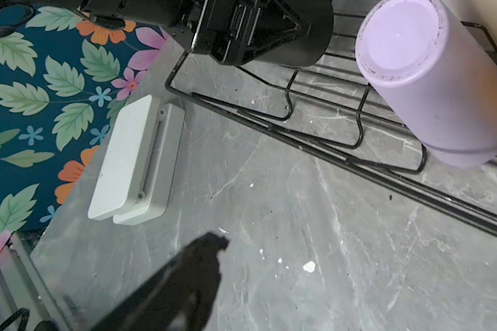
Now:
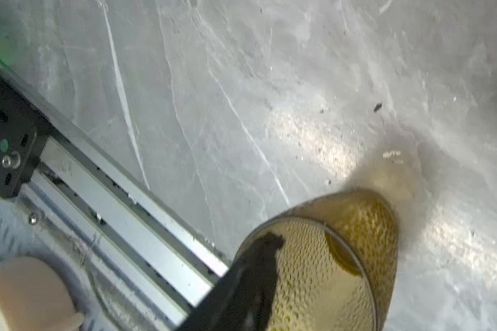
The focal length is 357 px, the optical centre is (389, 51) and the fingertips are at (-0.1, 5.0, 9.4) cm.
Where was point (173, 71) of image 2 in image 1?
out of view
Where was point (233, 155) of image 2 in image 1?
out of view
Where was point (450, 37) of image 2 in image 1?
out of view
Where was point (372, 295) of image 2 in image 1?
out of view
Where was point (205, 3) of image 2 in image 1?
[254, 300]
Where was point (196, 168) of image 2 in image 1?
out of view
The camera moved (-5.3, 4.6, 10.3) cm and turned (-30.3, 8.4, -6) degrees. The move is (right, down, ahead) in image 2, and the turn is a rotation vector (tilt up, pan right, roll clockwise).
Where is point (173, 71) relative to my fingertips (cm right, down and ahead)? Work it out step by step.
Same point in image 1: out of view, so can't triangulate
Depth ≈ 27.7 cm
Right of the camera = (x - centre x) · depth / focal length = (173 - 389) · 27.7 / 357 = -16.8 cm
Down from the camera = (y - centre y) · depth / focal length = (71 - 51) · 27.7 / 357 = 1.6 cm
Offset = (right, down, depth) - fingertips = (-16.8, 1.6, 27.7) - (-0.1, 5.0, 9.4) = (-16.7, -3.4, 18.3) cm
Is that point where the fingertips would close? no
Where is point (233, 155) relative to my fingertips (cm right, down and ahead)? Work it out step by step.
Same point in image 1: out of view, so can't triangulate
Depth ≈ 25.8 cm
Right of the camera ≈ -11.4 cm
Down from the camera ≈ 7.2 cm
Offset = (right, down, depth) - fingertips = (-11.4, 7.2, 25.8) - (-0.1, 5.0, 9.4) = (-11.3, 2.2, 16.4) cm
Is that point where the fingertips would close? no
